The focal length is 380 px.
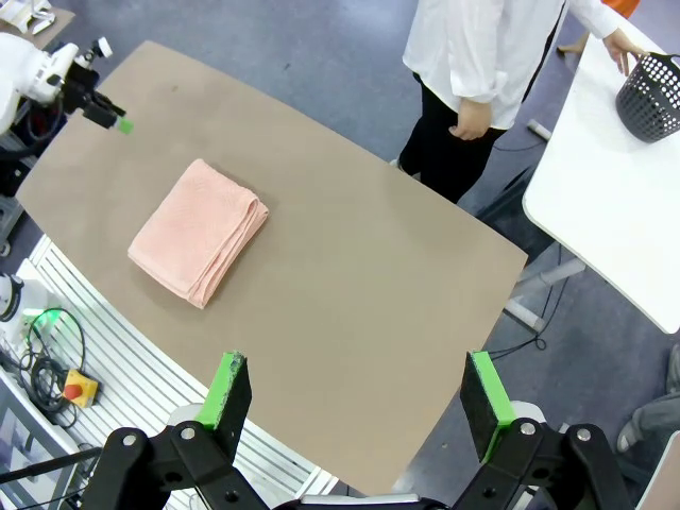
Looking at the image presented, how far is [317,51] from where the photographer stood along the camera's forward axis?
196.5 cm

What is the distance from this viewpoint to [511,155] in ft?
6.166

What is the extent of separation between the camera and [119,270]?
743mm

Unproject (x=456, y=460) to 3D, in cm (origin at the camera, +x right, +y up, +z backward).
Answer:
(50.6, -88.1, -149.4)

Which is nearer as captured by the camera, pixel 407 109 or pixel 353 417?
pixel 353 417

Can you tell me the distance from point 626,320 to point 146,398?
2.145 m

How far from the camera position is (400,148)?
5.959 feet

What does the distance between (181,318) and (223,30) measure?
2.062 m

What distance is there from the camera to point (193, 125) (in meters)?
0.832

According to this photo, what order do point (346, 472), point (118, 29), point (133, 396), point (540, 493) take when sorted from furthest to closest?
point (118, 29)
point (540, 493)
point (133, 396)
point (346, 472)

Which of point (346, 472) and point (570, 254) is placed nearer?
point (346, 472)

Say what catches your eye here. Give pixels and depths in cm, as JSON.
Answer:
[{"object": "worktop", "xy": [351, 299], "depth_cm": 74.1}, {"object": "towel", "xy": [200, 227], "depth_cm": 71.1}]

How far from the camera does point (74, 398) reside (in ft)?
2.361

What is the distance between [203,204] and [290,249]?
19.7 centimetres

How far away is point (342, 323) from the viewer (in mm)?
729

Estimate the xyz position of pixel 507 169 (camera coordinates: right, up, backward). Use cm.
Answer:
(87.0, 48.4, -186.0)

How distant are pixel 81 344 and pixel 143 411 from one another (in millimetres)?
254

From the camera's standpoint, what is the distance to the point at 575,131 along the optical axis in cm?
87.1
